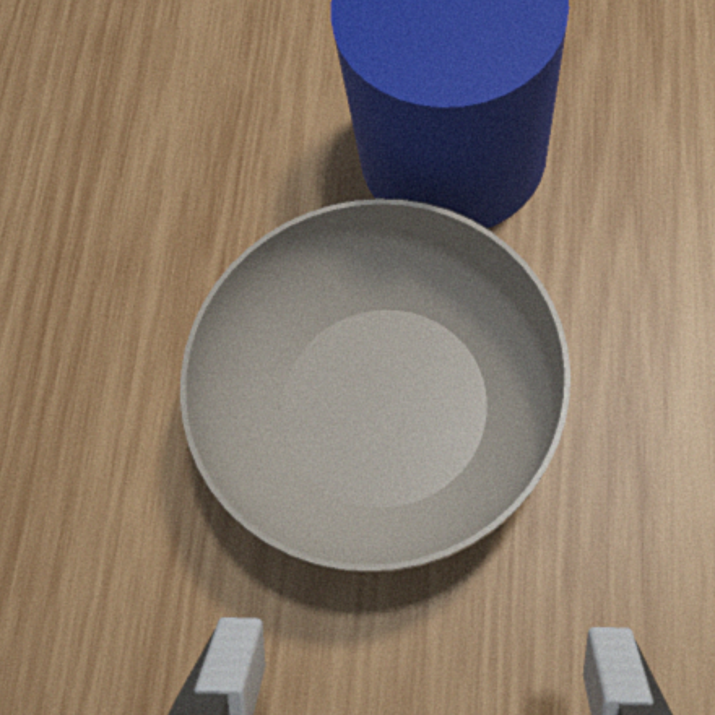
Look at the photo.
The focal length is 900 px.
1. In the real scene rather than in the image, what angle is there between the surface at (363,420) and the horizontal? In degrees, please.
0
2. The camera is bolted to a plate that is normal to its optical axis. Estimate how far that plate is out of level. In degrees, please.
21
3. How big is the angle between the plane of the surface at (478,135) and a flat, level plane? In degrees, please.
90
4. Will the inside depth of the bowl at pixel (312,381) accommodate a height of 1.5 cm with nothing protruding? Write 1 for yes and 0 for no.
1
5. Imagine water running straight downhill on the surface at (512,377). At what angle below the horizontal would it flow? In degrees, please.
39
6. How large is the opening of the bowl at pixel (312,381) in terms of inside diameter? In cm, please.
8.2
